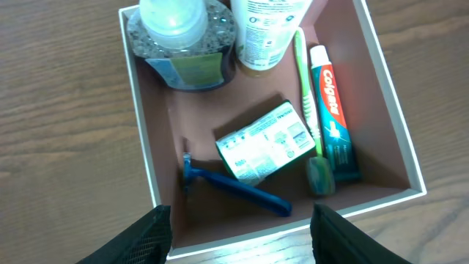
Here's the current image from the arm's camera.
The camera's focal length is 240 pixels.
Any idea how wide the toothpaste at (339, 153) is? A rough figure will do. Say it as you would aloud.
twenty-four millimetres
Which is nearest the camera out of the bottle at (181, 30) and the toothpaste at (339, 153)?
the bottle
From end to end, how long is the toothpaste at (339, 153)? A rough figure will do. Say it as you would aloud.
one hundred forty-five millimetres
